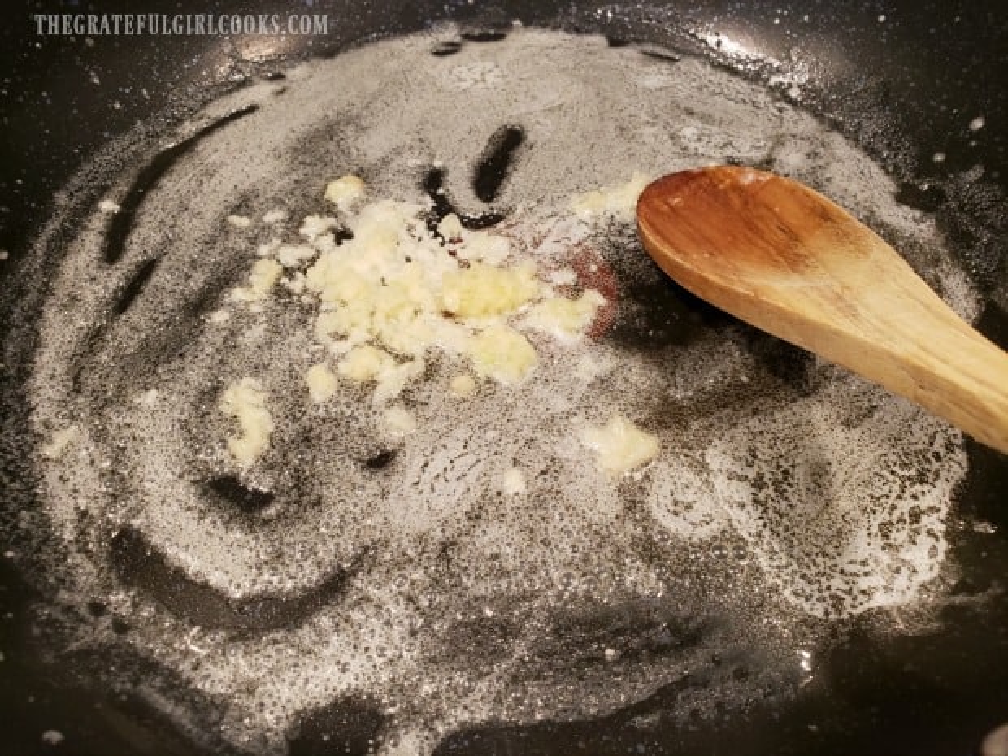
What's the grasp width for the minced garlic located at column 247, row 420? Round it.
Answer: 1 cm
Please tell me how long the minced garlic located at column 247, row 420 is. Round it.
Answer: 2 cm
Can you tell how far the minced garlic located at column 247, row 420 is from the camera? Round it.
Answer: 25 cm
